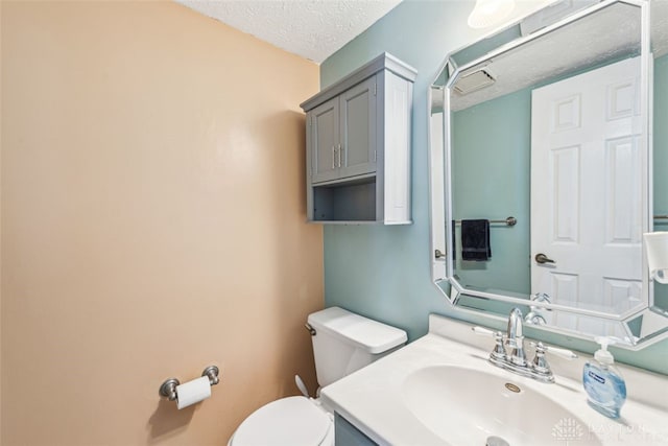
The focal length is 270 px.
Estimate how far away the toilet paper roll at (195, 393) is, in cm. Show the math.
Edges: (176, 400), (211, 385)
Physical span ≈ 15.6 cm
Span in pixels = √((211 - 176)² + (400 - 385)²) = 38 px
Depth = focal length · physical span / span in pixels = 270 · 15.6 / 38 = 110.8 cm
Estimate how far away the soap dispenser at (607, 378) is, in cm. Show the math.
Edges: (597, 341), (619, 417)
Physical span ≈ 18.5 cm
Span in pixels = √((619 - 597)² + (417 - 341)²) = 79 px
Depth = focal length · physical span / span in pixels = 270 · 18.5 / 79 = 63.2 cm
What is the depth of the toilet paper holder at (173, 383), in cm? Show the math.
Edges: (158, 393), (218, 373)
Physical span ≈ 26.0 cm
Span in pixels = √((218 - 158)² + (393 - 373)²) = 63 px
Depth = focal length · physical span / span in pixels = 270 · 26.0 / 63 = 111.4 cm
